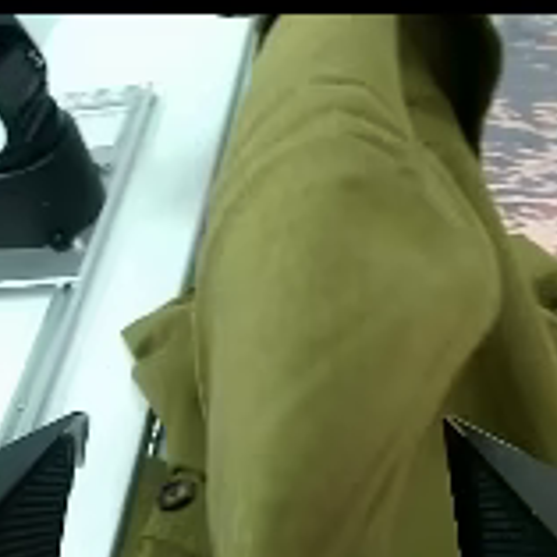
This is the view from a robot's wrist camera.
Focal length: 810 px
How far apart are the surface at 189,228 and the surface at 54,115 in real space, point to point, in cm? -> Approximately 14.1 cm.
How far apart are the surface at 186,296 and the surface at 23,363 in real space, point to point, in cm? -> Approximately 13.2 cm.
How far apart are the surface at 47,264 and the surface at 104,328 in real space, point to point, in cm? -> Approximately 9.8 cm.
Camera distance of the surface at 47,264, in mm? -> Approximately 672 mm.
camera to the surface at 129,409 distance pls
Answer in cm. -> Approximately 54.3 cm.
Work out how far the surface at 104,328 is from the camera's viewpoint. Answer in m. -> Approximately 0.611 m.
